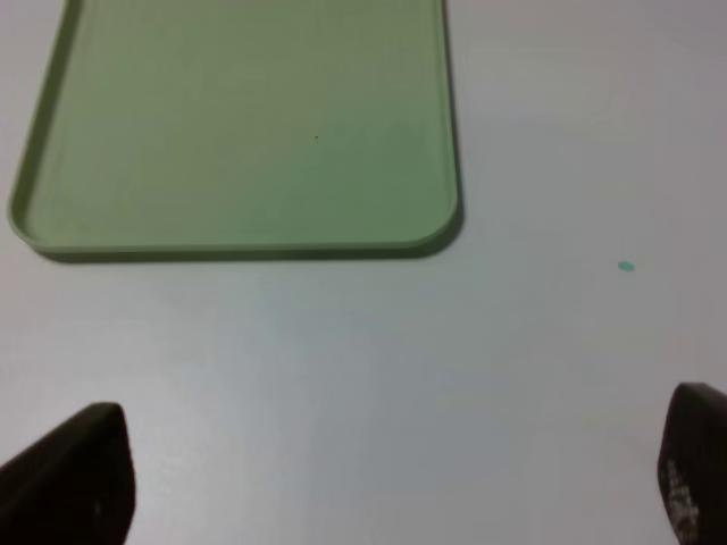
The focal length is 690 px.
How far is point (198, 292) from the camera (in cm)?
39.3
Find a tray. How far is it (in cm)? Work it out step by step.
Position in the image: (240, 126)
Edges: (30, 131), (454, 131)
Span in the image = 454 - 30 = 424 px
True span ≈ 26.8 cm
Distance from the camera = focal length * true span / span in the image = 690 * 26.8 / 424 = 43.6 cm
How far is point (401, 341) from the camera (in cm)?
37.6
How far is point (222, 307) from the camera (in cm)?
38.9
